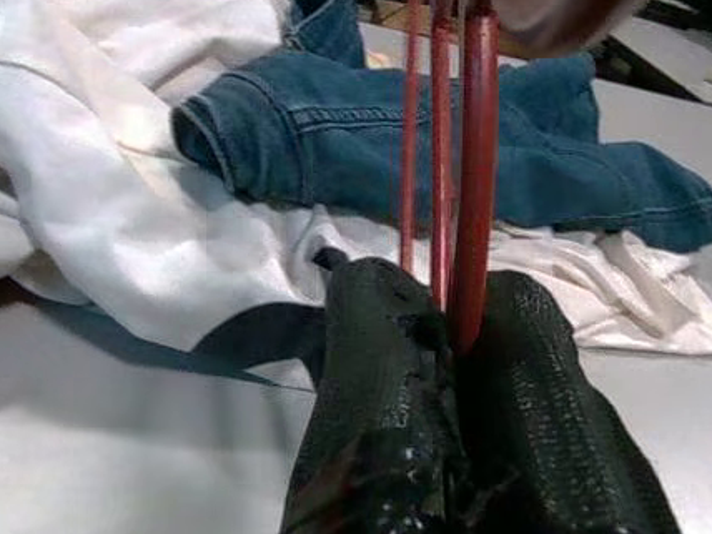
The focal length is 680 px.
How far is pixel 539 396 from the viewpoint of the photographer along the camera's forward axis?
0.065 meters

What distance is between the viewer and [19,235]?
0.801ft

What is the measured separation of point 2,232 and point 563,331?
22.2 cm

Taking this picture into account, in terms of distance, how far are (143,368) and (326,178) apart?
0.339 feet

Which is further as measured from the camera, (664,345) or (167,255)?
(664,345)

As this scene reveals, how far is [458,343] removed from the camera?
0.249ft

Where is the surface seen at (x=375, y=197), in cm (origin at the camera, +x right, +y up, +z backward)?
(0.8, 3.1, -29.5)

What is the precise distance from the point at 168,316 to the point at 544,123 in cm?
30.1

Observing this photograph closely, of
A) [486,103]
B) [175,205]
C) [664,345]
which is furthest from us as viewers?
[664,345]

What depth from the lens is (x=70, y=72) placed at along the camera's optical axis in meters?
0.251

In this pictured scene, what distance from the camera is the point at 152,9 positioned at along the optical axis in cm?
33.5

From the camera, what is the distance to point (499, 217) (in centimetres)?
34.6

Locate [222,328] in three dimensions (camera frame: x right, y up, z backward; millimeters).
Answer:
(-48, -22, -246)

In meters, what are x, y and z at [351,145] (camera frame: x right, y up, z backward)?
(-0.002, 0.051, -0.282)

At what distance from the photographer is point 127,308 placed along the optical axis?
23.9 cm

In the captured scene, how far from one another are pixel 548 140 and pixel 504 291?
0.351 metres

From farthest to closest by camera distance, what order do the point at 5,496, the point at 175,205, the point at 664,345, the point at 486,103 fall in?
the point at 664,345
the point at 175,205
the point at 5,496
the point at 486,103

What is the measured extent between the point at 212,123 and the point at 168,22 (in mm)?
123

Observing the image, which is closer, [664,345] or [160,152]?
[160,152]

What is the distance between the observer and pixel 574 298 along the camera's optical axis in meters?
0.345

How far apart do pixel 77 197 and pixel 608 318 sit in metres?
0.262

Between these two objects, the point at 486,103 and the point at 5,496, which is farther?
the point at 5,496

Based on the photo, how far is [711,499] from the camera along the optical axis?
27.8 cm
